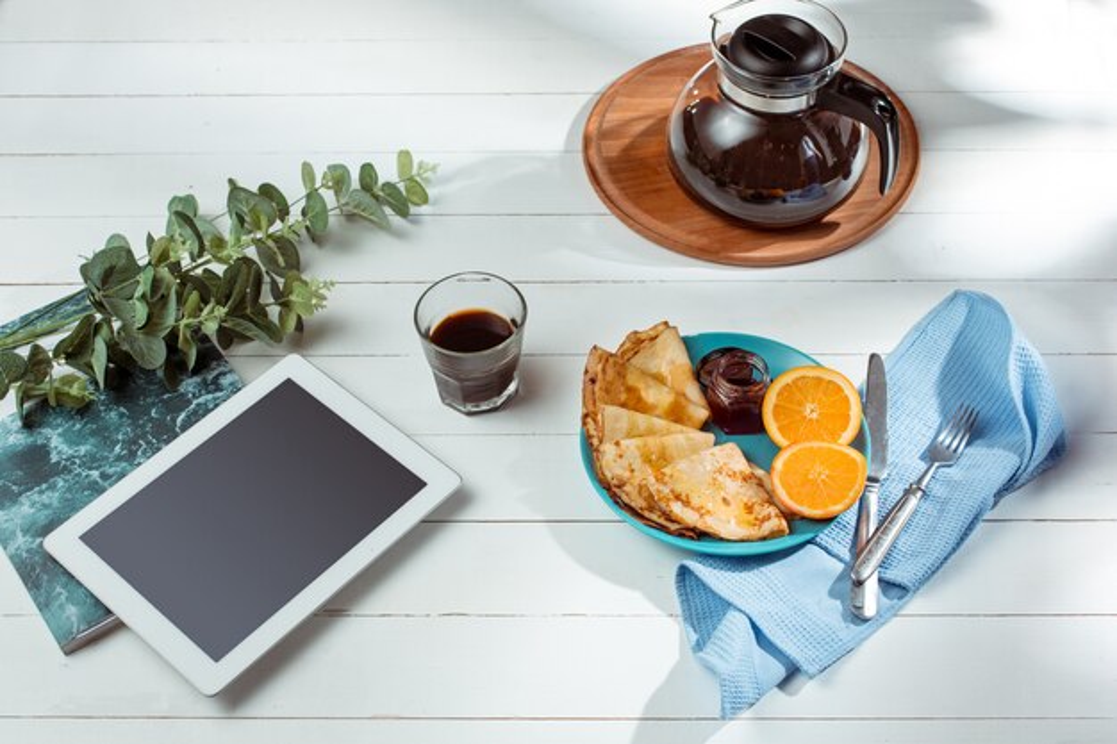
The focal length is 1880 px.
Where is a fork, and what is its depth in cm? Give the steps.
Position in the image: (916, 491)
Opposite edges: (853, 580), (973, 409)
Size in pixels = √((973 − 853)² + (580 − 409)²) = 209 px
True size ≈ 14.5 cm
Distance = focal length × true size ÷ size in pixels = 1880 × 14.5 ÷ 209 = 130.4 cm
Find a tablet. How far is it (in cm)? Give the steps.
Position in the image: (252, 521)
Opposite edges: (106, 603), (405, 436)
Size in pixels = √((405 − 106)² + (603 − 436)²) = 342 px
True size ≈ 23.8 cm
Distance = focal length × true size ÷ size in pixels = 1880 × 23.8 ÷ 342 = 130.8 cm
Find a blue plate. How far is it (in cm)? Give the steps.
Position in the image: (748, 445)
Opposite edges: (698, 552), (769, 341)
Size in pixels = √((769 − 698)² + (552 − 341)²) = 223 px
True size ≈ 16.2 cm
Distance = focal length × true size ÷ size in pixels = 1880 × 16.2 ÷ 223 = 136.6 cm
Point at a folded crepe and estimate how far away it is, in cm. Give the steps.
Position in the image: (716, 496)
Opposite edges: (653, 473), (786, 521)
Size in pixels = √((786 − 653)² + (521 − 473)²) = 141 px
True size ≈ 9.5 cm
Distance = focal length × true size ÷ size in pixels = 1880 × 9.5 ÷ 141 = 126.7 cm
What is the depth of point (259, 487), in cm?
131.5
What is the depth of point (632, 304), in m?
1.452
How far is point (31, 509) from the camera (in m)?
1.320
